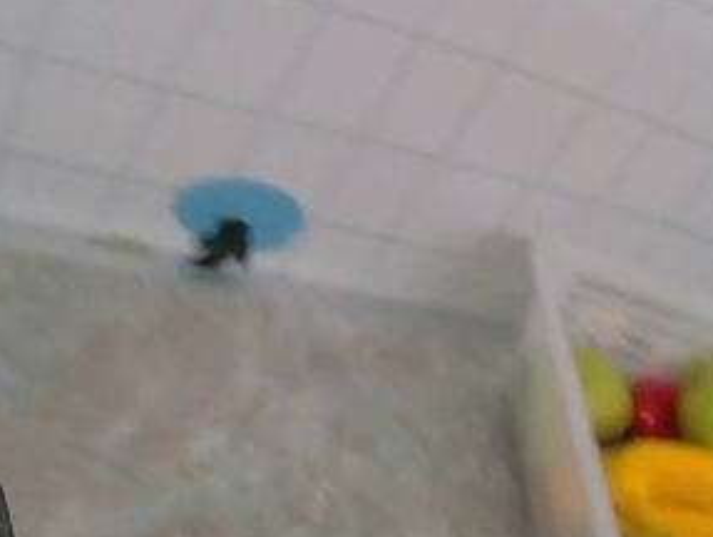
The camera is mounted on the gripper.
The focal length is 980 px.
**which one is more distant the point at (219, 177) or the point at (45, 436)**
The point at (219, 177)

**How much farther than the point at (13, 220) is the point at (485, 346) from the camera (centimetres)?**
Around 11 centimeters

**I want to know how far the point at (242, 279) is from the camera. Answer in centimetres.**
Around 68 centimeters

